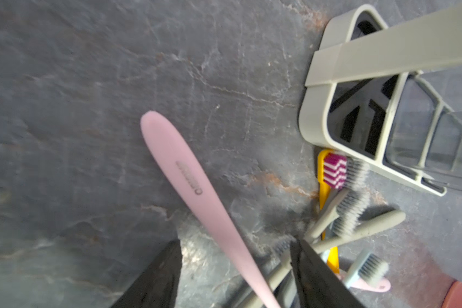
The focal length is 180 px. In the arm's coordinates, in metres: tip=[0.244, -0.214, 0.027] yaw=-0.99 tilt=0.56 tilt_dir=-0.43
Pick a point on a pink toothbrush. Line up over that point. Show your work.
Pink toothbrush: pixel (189, 178)
Where the gripper would land: (226, 241)
Offset right in the image ≈ -0.018 m
Offset up in the image ≈ 0.037 m
Image right, in the arm's axes = (cos(yaw), sin(yaw)) = (cos(-0.99), sin(-0.99)) = (0.549, -0.836)
Image up, in the arm's axes = (-sin(yaw), cos(yaw)) = (0.836, 0.549)
Move = offset right × image right + offset up × image up = -0.018 × (0.549, -0.836) + 0.037 × (0.836, 0.549) = (0.021, 0.035) m
New position = tip + move = (0.244, -0.214) + (0.021, 0.035) = (0.265, -0.179) m
Distance to move = √(0.021² + 0.035²) = 0.041 m
Lined up to begin with (within 0.02 m)? 0.041 ≥ 0.02, so no
